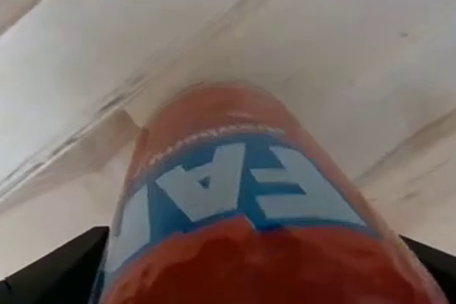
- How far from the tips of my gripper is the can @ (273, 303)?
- The can @ (273, 303) is located 2.2 inches from the end effector's fingertips.
